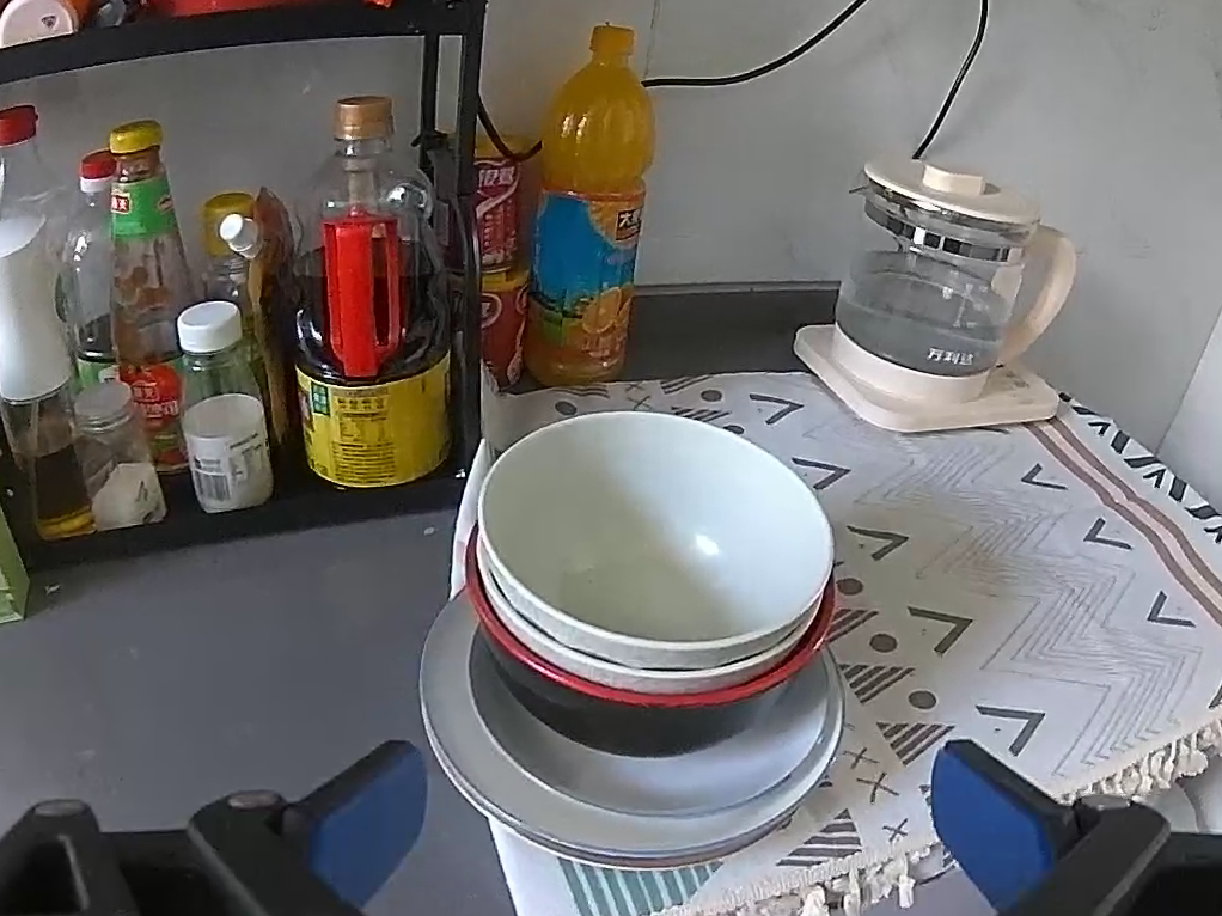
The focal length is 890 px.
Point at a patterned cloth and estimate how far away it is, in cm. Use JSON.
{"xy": [1040, 591], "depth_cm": 60.3}
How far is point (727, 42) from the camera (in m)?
0.664
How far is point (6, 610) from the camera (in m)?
0.437
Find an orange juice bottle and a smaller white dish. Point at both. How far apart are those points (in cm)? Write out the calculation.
Orange juice bottle: at (596, 159), depth ≈ 60.4 cm
Smaller white dish: at (648, 537), depth ≈ 45.2 cm
Offset in the image plane ≈ 27.9 cm
Depth offset = 60.4 - 45.2 = 15.2 cm
Straight-line distance = sqrt(offset in the image plane^2 + depth offset^2) = sqrt(27.9^2 + 15.2^2) = 31.8 cm
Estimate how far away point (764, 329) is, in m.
0.836
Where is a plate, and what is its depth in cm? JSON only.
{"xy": [795, 743], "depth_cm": 40.9}
